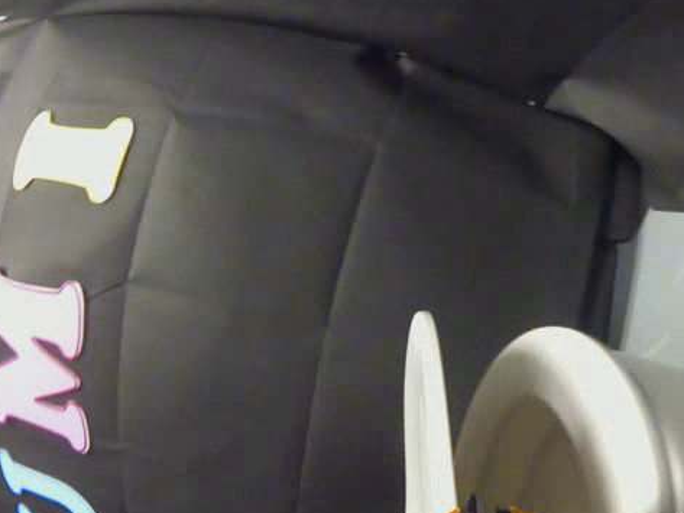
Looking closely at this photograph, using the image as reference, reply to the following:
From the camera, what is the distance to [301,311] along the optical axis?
2.191 feet

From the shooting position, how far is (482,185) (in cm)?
67.5

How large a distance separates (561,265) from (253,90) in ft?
1.90

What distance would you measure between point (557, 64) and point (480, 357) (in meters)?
0.54

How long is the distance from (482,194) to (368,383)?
35.7 centimetres

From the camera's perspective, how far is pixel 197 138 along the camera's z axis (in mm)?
708

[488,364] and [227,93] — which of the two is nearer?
[488,364]

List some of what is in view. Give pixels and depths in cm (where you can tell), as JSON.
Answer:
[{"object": "black cloth wall", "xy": [245, 333], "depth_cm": 67.4}, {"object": "white lid", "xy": [427, 405]}]

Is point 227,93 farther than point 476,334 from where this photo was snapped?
Yes

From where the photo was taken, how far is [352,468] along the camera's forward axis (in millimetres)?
653

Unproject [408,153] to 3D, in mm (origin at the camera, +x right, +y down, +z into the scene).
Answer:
(91, -175, 686)

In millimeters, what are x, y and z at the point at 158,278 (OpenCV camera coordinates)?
(-285, 27, 693)

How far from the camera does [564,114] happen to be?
723 mm

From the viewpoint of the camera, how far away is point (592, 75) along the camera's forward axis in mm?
624

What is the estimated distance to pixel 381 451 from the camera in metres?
0.65

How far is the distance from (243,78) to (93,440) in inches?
28.62

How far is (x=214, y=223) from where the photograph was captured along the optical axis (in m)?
0.69
